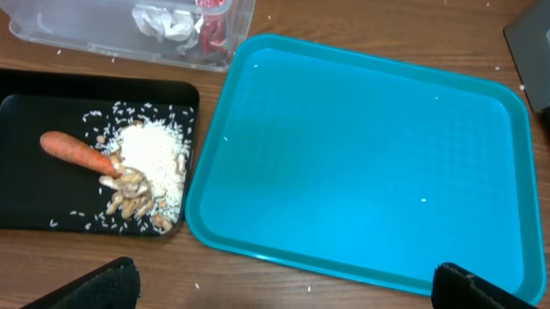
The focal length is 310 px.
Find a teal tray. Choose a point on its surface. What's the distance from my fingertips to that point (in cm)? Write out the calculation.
Where the fingertips would meet: at (283, 274), depth ≈ 9.5 cm
Teal tray: at (365, 178), depth ≈ 38.3 cm
Ahead = object depth - fingertip depth = 38.3 - 9.5 = 28.8 cm
Right of the fingertips ≈ 9.8 cm
Down from the fingertips ≈ -1.7 cm
Distance = √(ahead² + right² + down²) = √(28.8² + 9.8² + (-1.7)²) = 30.5 cm
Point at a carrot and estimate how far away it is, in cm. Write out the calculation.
Location: (60, 144)
Edge pixels: (41, 137), (112, 166)
Size in pixels = √((112 - 41)² + (166 - 137)²) = 77 px
Physical size ≈ 8.5 cm
Distance = focal length × physical size / size in pixels = 310 × 8.5 / 77 = 34.2 cm
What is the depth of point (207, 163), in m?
0.37
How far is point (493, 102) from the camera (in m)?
0.44
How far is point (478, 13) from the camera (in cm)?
51.0
